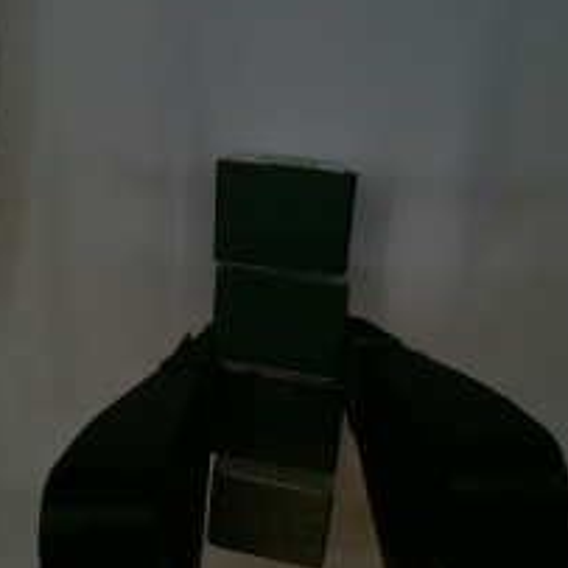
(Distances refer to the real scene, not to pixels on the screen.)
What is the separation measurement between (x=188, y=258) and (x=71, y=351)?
5.6 cm

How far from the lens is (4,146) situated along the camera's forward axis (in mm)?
151

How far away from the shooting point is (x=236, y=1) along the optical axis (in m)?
0.140

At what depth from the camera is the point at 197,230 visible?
15.4cm

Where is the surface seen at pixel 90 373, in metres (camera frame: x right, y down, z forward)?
(-0.075, 0.026, 0.167)

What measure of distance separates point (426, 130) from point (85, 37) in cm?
11.6

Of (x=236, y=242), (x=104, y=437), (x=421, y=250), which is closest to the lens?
(x=104, y=437)

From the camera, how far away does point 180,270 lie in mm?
157

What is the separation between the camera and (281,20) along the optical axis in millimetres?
140

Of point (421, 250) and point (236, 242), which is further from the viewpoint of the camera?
point (421, 250)

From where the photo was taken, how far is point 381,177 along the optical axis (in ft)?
0.484

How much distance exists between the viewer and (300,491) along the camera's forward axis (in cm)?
12.2

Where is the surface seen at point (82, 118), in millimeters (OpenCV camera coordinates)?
(-70, -43, 149)

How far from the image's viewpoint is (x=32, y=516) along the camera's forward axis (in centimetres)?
18.1

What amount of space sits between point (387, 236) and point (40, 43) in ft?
0.421

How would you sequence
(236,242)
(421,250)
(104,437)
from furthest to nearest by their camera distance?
(421,250), (236,242), (104,437)

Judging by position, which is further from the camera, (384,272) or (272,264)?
(384,272)

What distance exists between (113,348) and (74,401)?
0.082ft

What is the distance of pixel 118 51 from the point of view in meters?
0.145

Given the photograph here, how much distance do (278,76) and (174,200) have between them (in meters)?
0.047

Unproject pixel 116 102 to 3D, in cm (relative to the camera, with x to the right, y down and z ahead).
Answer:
(-5.8, -4.7, 14.8)

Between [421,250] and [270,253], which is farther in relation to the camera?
[421,250]

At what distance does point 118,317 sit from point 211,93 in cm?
7.0
